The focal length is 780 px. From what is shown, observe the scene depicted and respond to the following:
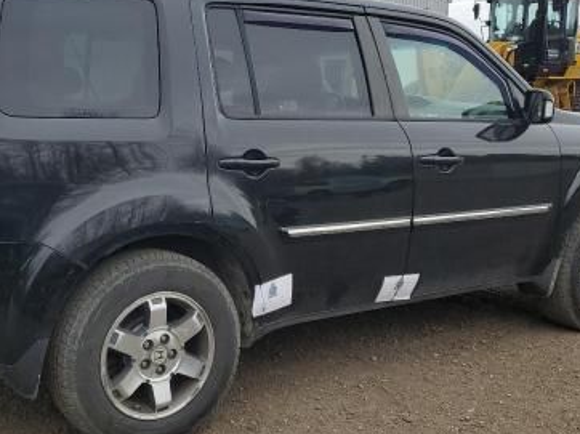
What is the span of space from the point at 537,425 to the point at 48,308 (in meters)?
2.12

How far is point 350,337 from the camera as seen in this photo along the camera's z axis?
449cm

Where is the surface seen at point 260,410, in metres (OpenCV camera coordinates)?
(-0.14, 0.87, 3.50)

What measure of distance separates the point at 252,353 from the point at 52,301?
5.48ft

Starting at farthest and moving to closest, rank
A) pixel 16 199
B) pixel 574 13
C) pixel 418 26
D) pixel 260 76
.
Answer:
pixel 574 13, pixel 418 26, pixel 260 76, pixel 16 199

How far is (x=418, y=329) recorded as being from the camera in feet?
15.3

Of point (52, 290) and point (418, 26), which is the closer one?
point (52, 290)

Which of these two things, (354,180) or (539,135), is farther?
(539,135)

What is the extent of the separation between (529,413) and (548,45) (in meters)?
14.9

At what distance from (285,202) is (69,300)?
1.00 m

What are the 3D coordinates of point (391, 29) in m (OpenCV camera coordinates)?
(0.49, -0.92, 3.87)

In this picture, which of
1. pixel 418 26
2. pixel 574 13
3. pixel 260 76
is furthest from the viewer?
pixel 574 13

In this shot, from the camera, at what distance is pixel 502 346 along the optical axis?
443 centimetres

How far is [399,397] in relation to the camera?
12.1ft

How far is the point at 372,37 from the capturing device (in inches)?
148

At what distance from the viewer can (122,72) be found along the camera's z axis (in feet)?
9.73

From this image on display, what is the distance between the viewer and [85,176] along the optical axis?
2780 mm

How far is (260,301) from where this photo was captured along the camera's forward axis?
3.34m

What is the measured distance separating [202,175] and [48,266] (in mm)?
710

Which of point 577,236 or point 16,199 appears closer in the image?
point 16,199

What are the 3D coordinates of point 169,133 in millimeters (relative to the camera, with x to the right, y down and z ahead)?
(-470, -324, 2997)

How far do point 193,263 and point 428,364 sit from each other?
1619mm

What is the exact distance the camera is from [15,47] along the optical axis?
8.90 feet
